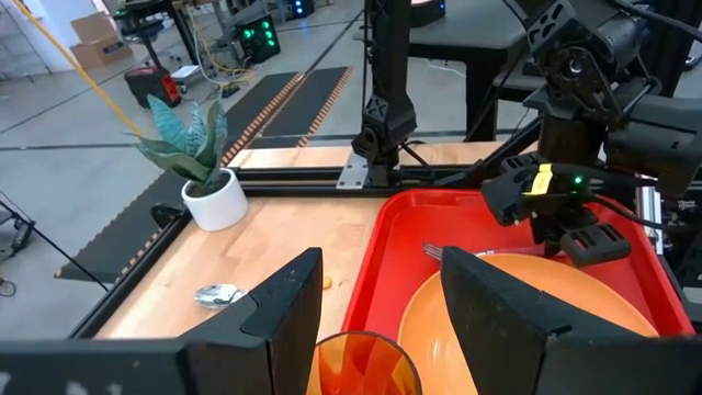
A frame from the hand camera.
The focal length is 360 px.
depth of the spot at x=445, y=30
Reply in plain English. The depth of the spot at x=445, y=30 is 0.854 meters.
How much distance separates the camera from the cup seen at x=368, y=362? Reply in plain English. Along the camera's viewing axis, the cup seen at x=368, y=362 is 0.259 meters out.
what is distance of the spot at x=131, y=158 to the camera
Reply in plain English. Relative to the camera, the spot at x=131, y=158 sits at a depth of 2.919 meters.
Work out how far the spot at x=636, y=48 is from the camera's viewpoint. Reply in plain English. The depth of the spot at x=636, y=48 is 0.303 meters.
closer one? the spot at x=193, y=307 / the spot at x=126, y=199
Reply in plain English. Looking at the spot at x=193, y=307 and the spot at x=126, y=199, what sits nearer the lens is the spot at x=193, y=307.
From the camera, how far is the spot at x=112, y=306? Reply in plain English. The z-distance from the camera to the spot at x=112, y=306 is 0.527 meters.
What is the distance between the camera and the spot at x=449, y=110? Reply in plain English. The z-distance from the camera to the spot at x=449, y=110 is 2.685 meters.
